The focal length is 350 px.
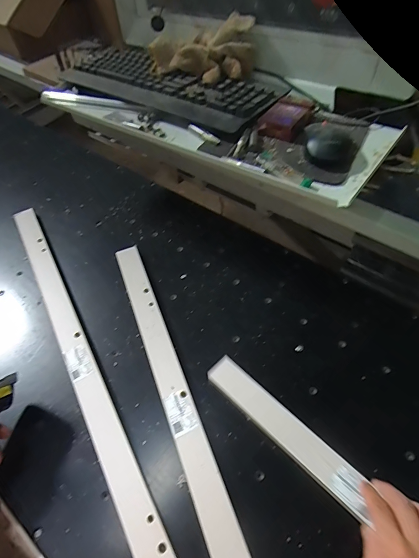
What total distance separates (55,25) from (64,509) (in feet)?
3.490

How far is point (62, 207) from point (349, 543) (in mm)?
801

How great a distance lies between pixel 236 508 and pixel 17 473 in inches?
11.74

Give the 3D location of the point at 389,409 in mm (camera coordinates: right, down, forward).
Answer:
(258, 187, 495)

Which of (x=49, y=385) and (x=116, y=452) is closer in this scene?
(x=116, y=452)

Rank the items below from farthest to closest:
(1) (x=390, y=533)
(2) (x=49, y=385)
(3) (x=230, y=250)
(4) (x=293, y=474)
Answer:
(3) (x=230, y=250) > (2) (x=49, y=385) > (4) (x=293, y=474) > (1) (x=390, y=533)

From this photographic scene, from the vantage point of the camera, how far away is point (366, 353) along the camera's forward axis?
1.782 feet

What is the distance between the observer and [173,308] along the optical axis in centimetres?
61.4

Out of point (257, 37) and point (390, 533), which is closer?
point (390, 533)

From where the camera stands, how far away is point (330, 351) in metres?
0.552

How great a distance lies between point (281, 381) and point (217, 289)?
0.200 meters

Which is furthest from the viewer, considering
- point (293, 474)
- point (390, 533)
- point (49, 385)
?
point (49, 385)

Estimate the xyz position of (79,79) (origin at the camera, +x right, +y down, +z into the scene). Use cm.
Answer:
(-22.8, -35.1, 60.8)

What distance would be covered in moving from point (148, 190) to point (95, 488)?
1.973ft

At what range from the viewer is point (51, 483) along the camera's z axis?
0.459 meters

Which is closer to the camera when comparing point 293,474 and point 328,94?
point 293,474

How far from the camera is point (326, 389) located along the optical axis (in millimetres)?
516

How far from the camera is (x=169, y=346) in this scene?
55.5 cm

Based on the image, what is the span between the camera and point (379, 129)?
0.521 metres

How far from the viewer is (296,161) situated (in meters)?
0.481

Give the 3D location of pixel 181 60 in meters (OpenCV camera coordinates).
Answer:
(-0.048, -0.378, 0.598)

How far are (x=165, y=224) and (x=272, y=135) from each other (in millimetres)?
311

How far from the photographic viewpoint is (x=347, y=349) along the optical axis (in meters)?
0.551
